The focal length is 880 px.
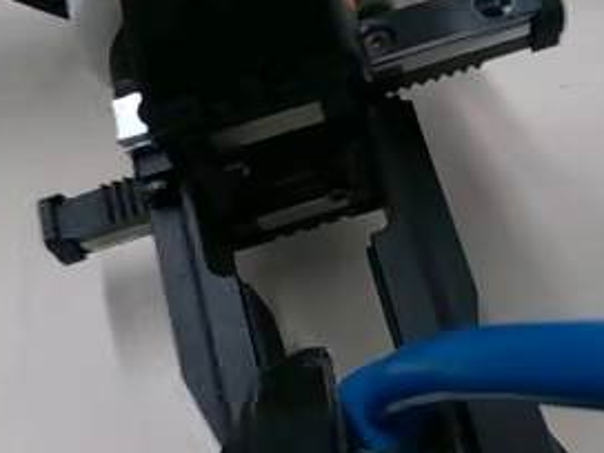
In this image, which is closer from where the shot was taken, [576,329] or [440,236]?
[576,329]

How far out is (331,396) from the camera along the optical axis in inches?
3.20

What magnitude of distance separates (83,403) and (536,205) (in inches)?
4.37

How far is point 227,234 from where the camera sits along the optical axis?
0.153m

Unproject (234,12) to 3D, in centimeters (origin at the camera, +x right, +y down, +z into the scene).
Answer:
(-1.0, -3.1, 13.2)

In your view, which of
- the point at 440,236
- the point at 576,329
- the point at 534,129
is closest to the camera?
the point at 576,329

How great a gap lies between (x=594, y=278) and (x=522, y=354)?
0.135m

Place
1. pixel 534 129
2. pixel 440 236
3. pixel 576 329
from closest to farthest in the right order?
pixel 576 329 < pixel 440 236 < pixel 534 129

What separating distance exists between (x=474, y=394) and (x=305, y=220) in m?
0.097

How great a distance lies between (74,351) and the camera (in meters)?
0.199

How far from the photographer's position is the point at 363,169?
152 millimetres

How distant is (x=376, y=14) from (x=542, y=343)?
10.2cm

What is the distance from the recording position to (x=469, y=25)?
146 millimetres

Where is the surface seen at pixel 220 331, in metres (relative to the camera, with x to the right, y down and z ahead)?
(-0.012, 0.016, 0.132)

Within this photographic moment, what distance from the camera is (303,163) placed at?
0.486 feet

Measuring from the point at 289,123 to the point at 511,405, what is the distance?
0.073 m

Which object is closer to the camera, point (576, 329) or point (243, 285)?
point (576, 329)

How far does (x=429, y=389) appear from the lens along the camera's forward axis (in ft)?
0.237

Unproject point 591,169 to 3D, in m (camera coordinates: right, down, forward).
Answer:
(0.067, -0.013, 0.205)

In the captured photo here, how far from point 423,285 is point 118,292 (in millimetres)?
102

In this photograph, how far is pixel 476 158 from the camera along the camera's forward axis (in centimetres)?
21.1

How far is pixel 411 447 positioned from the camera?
8.2 cm

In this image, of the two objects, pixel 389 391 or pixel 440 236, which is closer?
pixel 389 391
